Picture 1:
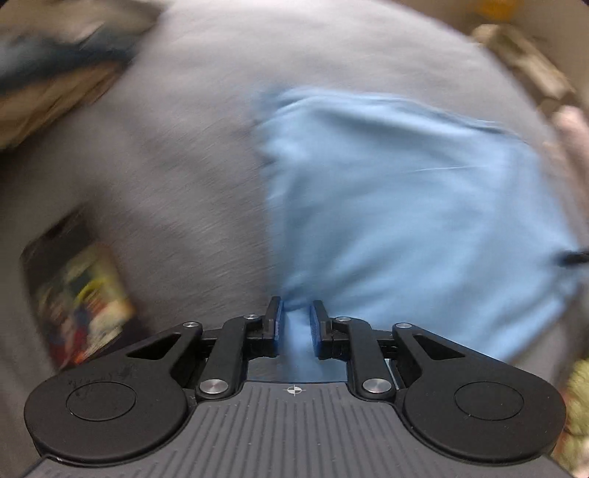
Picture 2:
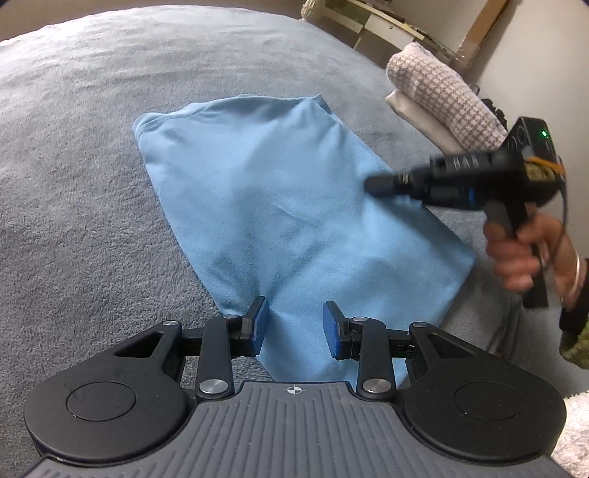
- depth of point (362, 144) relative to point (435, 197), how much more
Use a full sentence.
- In this image, point (362, 144) is behind point (435, 197) by roughly 3.3 inches.
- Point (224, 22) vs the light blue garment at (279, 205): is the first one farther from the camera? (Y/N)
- Y
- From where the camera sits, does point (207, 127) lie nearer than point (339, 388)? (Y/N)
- N
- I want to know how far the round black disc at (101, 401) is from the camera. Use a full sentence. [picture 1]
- The round black disc at (101, 401) lies at roughly 1.9 inches from the camera.
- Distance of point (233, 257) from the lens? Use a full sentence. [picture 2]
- Along the camera's viewing axis, point (233, 257) is 7.1 inches out.
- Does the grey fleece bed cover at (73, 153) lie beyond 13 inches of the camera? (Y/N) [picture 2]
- N
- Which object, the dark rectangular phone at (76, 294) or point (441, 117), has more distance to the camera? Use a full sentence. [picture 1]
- Out of the dark rectangular phone at (76, 294) and point (441, 117), the one further from the camera is point (441, 117).
